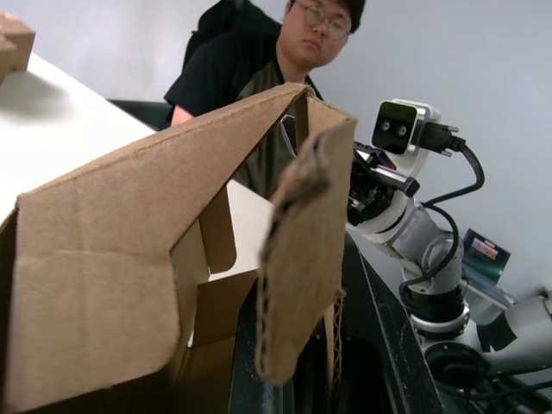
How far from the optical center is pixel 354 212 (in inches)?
12.49

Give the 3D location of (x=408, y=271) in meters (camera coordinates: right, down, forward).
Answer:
(0.142, 0.070, 0.364)

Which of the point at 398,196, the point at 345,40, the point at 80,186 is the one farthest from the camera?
the point at 345,40

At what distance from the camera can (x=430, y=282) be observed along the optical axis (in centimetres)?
35.8

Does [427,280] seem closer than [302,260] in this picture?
No

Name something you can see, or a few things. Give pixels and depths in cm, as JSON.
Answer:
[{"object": "black shirt", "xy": [250, 78], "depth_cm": 89.1}]

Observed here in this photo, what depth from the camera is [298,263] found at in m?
0.064

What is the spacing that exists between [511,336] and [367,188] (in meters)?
0.230

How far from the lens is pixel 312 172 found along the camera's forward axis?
2.41 inches

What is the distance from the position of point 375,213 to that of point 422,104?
103 mm

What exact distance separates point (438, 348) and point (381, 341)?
38.1 centimetres

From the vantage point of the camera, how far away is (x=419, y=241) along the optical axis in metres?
0.341

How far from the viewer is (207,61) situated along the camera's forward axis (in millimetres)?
885

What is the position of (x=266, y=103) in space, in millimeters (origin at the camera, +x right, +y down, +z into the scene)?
(-2, -19, 63)

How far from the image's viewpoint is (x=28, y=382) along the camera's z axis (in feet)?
0.199

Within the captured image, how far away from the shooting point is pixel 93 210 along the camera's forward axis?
2.13 inches

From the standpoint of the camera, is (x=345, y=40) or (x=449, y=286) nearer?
(x=449, y=286)

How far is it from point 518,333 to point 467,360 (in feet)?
0.195
